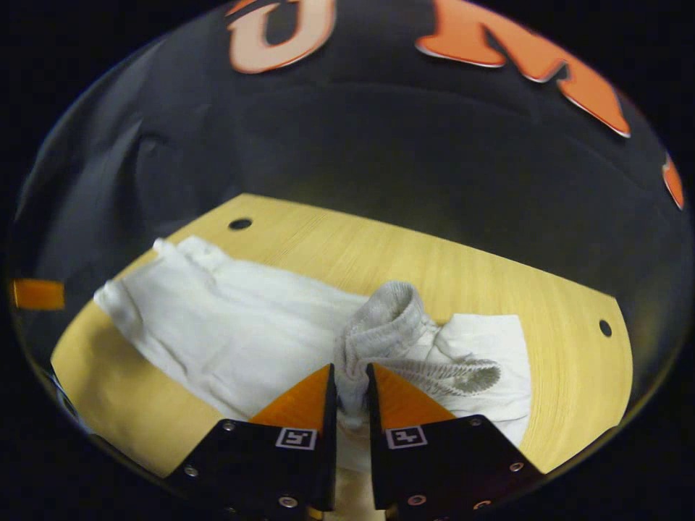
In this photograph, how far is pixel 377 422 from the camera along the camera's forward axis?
0.226 ft

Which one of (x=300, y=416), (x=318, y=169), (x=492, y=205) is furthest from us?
(x=318, y=169)

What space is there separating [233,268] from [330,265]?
0.150 metres

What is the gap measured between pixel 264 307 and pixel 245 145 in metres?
0.449

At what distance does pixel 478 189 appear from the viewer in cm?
35.3

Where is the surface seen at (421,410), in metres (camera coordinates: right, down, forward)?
(0.031, 0.071, 0.075)

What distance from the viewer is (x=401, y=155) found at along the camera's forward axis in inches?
14.38

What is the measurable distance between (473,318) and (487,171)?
0.278 m

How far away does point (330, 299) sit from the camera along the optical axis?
11.04 inches

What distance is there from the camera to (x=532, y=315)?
0.929ft

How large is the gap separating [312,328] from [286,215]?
0.320 metres

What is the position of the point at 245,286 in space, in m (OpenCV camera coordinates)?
(-0.141, 0.041, 0.295)

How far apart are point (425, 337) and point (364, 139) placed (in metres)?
0.373

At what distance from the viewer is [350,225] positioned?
0.457 m

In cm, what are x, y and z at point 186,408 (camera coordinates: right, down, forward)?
(-16.4, 16.9, 14.4)

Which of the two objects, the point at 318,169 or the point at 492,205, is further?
the point at 318,169

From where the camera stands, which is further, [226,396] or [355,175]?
[355,175]

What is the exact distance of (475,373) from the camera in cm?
16.5

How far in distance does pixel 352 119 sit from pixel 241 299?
0.379 m

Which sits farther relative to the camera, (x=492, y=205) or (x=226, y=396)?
(x=492, y=205)

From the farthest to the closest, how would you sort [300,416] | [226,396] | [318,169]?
1. [318,169]
2. [226,396]
3. [300,416]

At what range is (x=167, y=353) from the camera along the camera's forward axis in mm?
189

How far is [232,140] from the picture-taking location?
459mm
